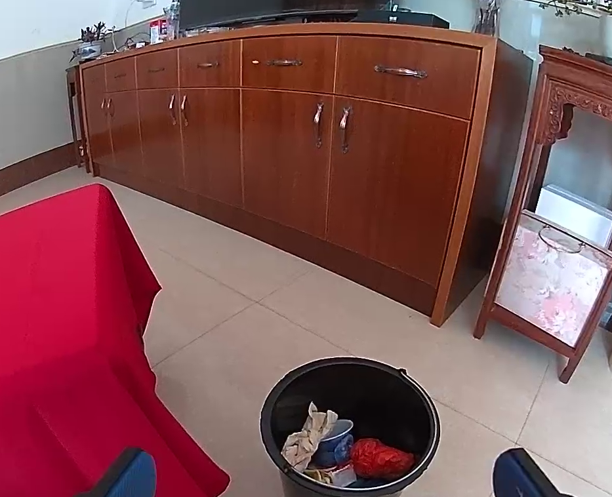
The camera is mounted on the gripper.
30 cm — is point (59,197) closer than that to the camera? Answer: no
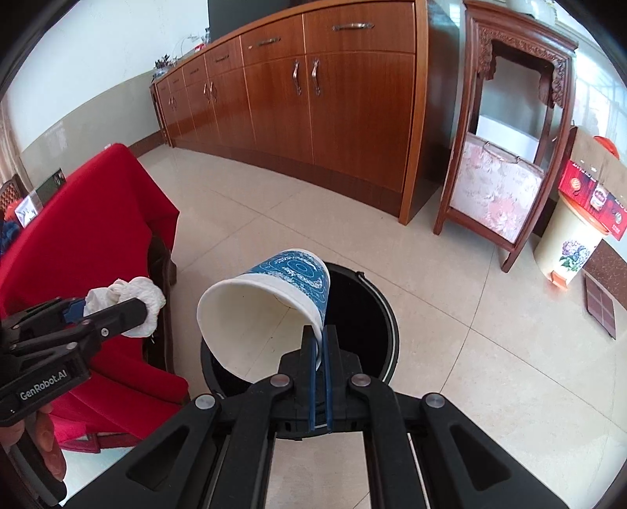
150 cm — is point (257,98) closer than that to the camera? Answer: yes
